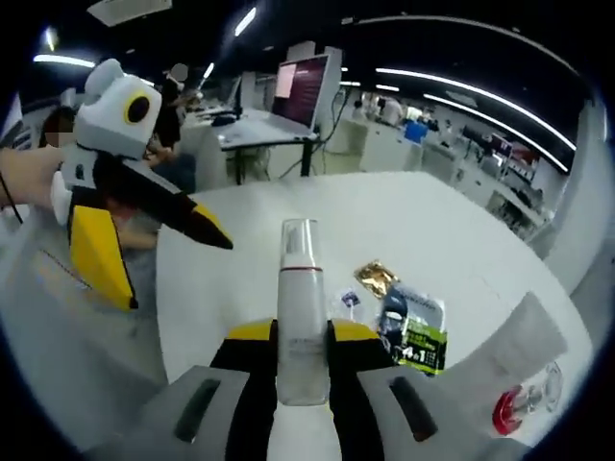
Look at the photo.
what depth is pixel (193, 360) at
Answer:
I'd say 17.1 centimetres.
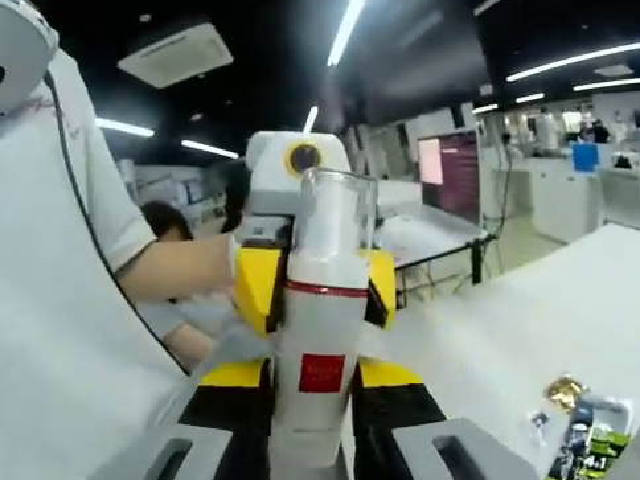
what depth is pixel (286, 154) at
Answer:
I'd say 19.4 centimetres.
